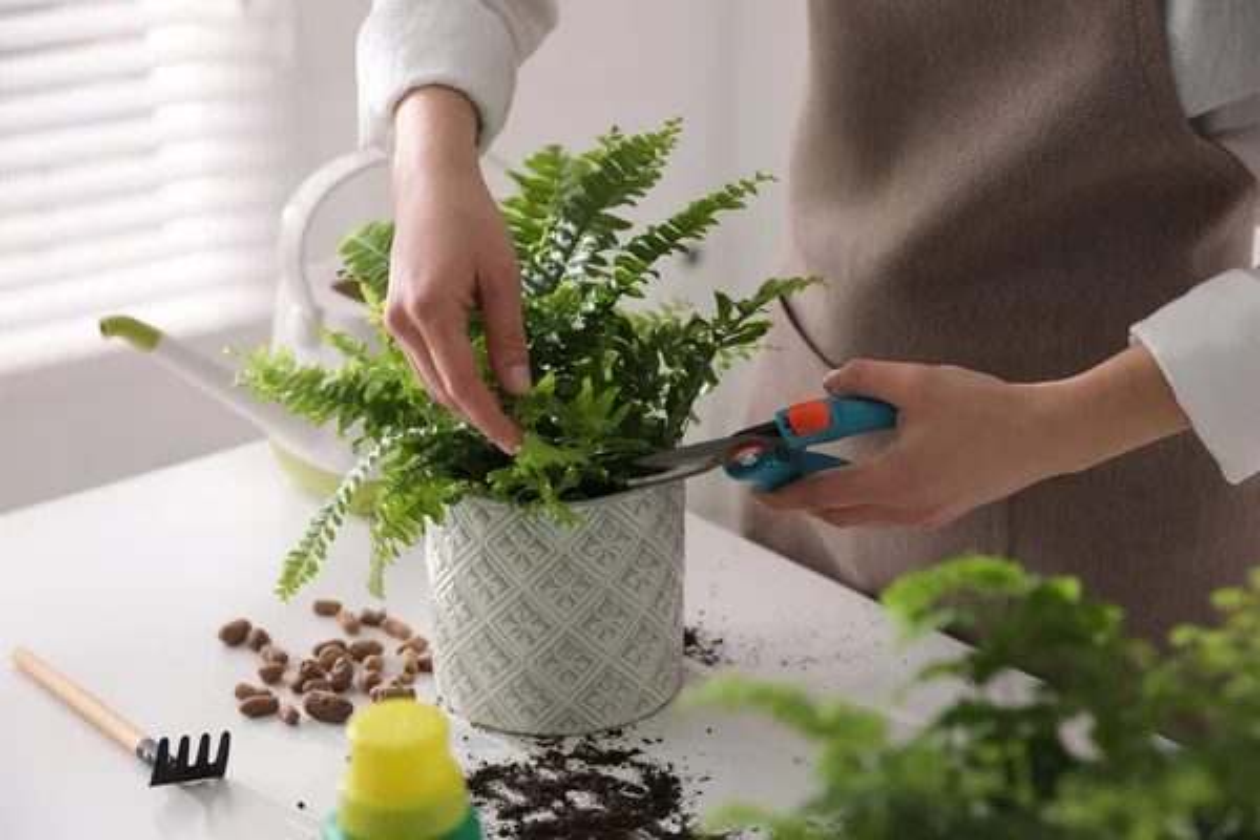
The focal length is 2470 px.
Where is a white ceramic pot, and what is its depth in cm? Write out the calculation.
Position in the image: (559, 612)
Opposite edges: (435, 652), (683, 574)
Size in pixels = √((683 - 435)² + (652 - 574)²) = 260 px
Actual size ≈ 14.1 cm
Distance from the camera = focal length × actual size / size in pixels = 2470 × 14.1 / 260 = 133.9 cm
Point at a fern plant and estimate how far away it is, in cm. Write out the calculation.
Position in the image: (572, 355)
Opposite edges: (278, 586), (769, 179)
Size in pixels = √((769 - 278)² + (586 - 179)²) = 638 px
Actual size ≈ 34.9 cm
Distance from the camera = focal length × actual size / size in pixels = 2470 × 34.9 / 638 = 135.1 cm
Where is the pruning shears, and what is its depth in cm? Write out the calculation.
Position in the image: (775, 444)
Opposite edges: (631, 481), (895, 412)
Size in pixels = √((895 - 631)² + (481 - 412)²) = 273 px
Actual size ≈ 14.7 cm
Distance from the camera = focal length × actual size / size in pixels = 2470 × 14.7 / 273 = 133.0 cm
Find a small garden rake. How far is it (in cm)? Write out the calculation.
Position in the image: (129, 731)
Opposite edges: (9, 656), (221, 778)
Size in pixels = √((221 - 9)² + (778 - 656)²) = 245 px
Actual size ≈ 13.5 cm
Distance from the camera = focal length × actual size / size in pixels = 2470 × 13.5 / 245 = 136.1 cm
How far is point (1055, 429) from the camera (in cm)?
131.9
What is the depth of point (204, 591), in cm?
154.2
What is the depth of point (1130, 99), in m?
1.434
